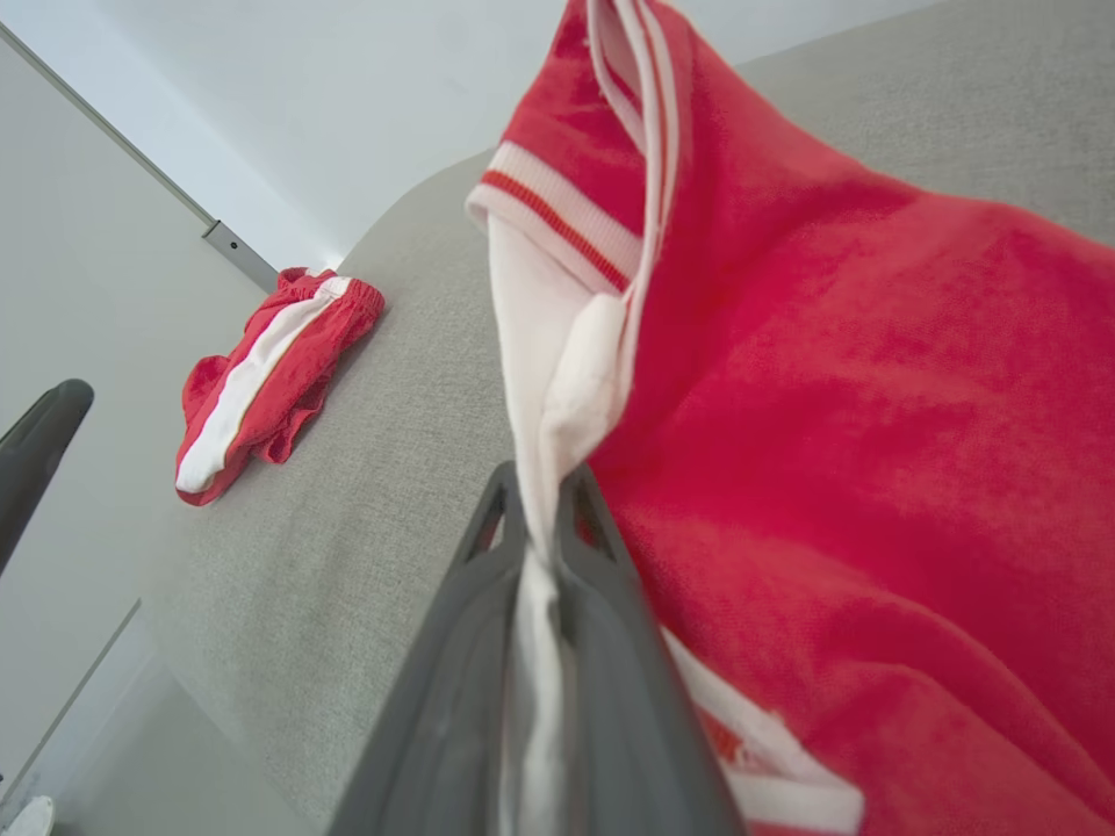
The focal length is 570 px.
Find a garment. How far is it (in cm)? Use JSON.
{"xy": [253, 390], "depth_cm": 35.0}
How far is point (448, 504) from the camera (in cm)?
24.3
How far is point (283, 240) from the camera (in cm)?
113.9
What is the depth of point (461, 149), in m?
0.741
